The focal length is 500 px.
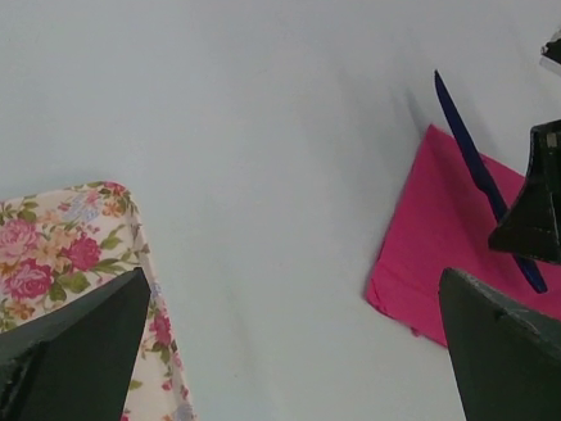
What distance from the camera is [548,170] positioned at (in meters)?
0.338

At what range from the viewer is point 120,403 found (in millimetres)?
127

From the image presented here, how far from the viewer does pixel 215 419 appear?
347mm

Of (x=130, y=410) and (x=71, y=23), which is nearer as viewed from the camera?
(x=130, y=410)

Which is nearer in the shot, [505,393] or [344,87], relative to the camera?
[505,393]

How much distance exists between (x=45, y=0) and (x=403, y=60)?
13.62 inches

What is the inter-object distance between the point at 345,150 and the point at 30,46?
0.288 m

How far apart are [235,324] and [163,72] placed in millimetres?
233

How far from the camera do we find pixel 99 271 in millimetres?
370

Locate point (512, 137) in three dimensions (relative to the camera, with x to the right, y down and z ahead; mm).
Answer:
(237, -74, 504)

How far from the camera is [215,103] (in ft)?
1.476

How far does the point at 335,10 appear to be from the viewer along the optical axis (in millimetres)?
527

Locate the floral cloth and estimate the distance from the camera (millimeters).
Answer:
(23, 262), 362 millimeters

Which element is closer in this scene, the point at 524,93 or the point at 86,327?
the point at 86,327

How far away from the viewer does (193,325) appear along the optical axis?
0.370 m

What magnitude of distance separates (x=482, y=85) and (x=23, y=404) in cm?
53.7

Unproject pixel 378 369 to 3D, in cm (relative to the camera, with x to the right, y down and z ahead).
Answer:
(7.6, 12.3, 38.3)

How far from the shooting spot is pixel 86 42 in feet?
1.475
